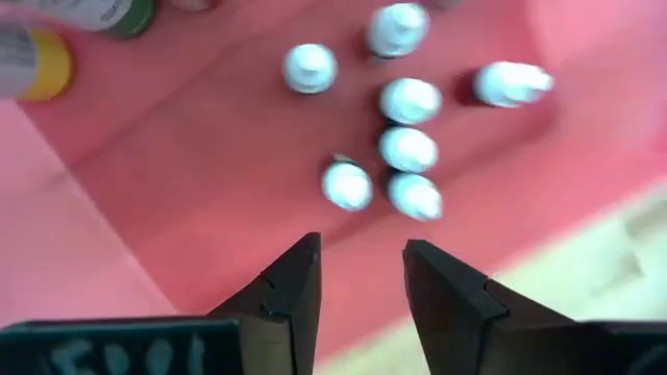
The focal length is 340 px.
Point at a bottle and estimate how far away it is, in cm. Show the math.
Location: (35, 58)
Endpoints: (35, 27), (35, 99)
Apparent size = 99 - 27 = 72 px
Real size ~ 2.8 cm
Distance from the camera = focal length * real size / apparent size = 340 * 2.8 / 72 = 13.2 cm
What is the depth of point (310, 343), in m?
0.085
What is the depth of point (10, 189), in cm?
15.6
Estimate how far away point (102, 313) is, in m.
0.176
